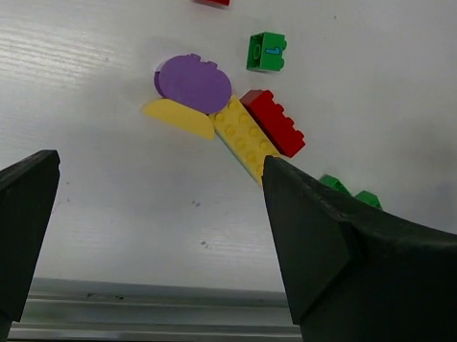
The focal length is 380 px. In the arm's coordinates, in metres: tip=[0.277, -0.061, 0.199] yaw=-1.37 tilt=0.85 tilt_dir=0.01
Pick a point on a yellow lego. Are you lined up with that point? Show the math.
Yellow lego: pixel (236, 127)
Where the gripper would land if lowered vertically: (123, 126)
Offset right in the image ≈ 0.098 m
Offset up in the image ≈ -0.002 m
Image right, in the arm's axes = (cos(yaw), sin(yaw)) = (cos(-1.37), sin(-1.37)) = (0.199, -0.980)
Image up, in the arm's axes = (-sin(yaw), cos(yaw)) = (0.980, 0.199)
Move = offset right * image right + offset up * image up = 0.098 * (0.199, -0.980) + (-0.002) * (0.980, 0.199) = (0.018, -0.096) m
Goal = tip + move = (0.277, -0.061) + (0.018, -0.096) = (0.295, -0.157) m
Length of the move = sqrt(0.018^2 + (-0.096)^2) = 0.098 m
Lined up (within 0.02 m)? 0.098 >= 0.02, so no
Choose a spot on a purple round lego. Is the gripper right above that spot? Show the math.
Purple round lego: pixel (189, 81)
Where the gripper would land if lowered vertically: (123, 126)
Offset right in the image ≈ 0.052 m
Offset up in the image ≈ 0.038 m
Image right, in the arm's axes = (cos(yaw), sin(yaw)) = (cos(-1.37), sin(-1.37)) = (0.199, -0.980)
Image up, in the arm's axes = (-sin(yaw), cos(yaw)) = (0.980, 0.199)
Move = offset right * image right + offset up * image up = 0.052 * (0.199, -0.980) + 0.038 * (0.980, 0.199) = (0.048, -0.043) m
Goal = tip + move = (0.277, -0.061) + (0.048, -0.043) = (0.325, -0.104) m
Length of the move = sqrt(0.048^2 + (-0.043)^2) = 0.064 m
Lined up (within 0.02 m)? 0.064 >= 0.02, so no
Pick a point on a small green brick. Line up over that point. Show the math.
Small green brick: pixel (266, 46)
Where the gripper would land if lowered vertically: (123, 126)
Offset right in the image ≈ 0.118 m
Offset up in the image ≈ 0.069 m
Image right, in the arm's axes = (cos(yaw), sin(yaw)) = (cos(-1.37), sin(-1.37)) = (0.199, -0.980)
Image up, in the arm's axes = (-sin(yaw), cos(yaw)) = (0.980, 0.199)
Move = offset right * image right + offset up * image up = 0.118 * (0.199, -0.980) + 0.069 * (0.980, 0.199) = (0.091, -0.102) m
Goal = tip + move = (0.277, -0.061) + (0.091, -0.102) = (0.368, -0.163) m
Length of the move = sqrt(0.091^2 + (-0.102)^2) = 0.137 m
Already lined up (within 0.02 m)? 0.137 >= 0.02, so no
